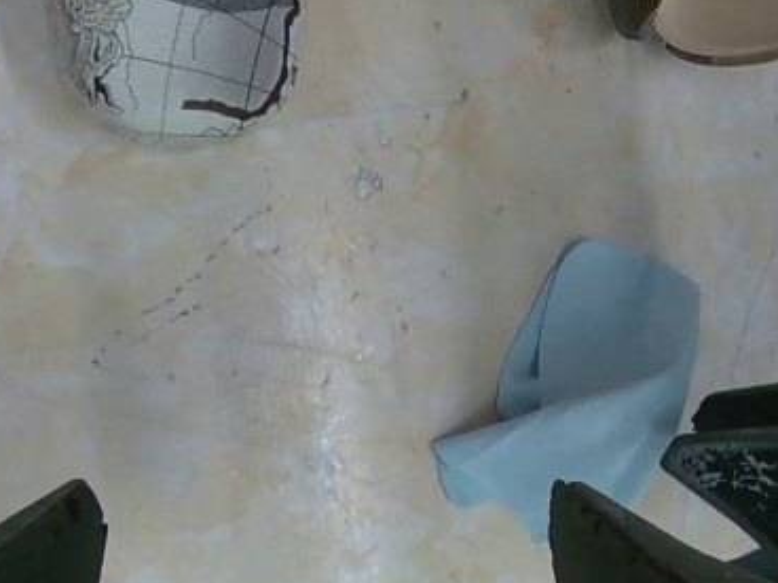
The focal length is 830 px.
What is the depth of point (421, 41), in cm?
25.3
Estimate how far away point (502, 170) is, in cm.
26.9
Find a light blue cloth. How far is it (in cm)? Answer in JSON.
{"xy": [595, 377], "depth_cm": 29.1}
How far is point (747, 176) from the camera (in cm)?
31.0
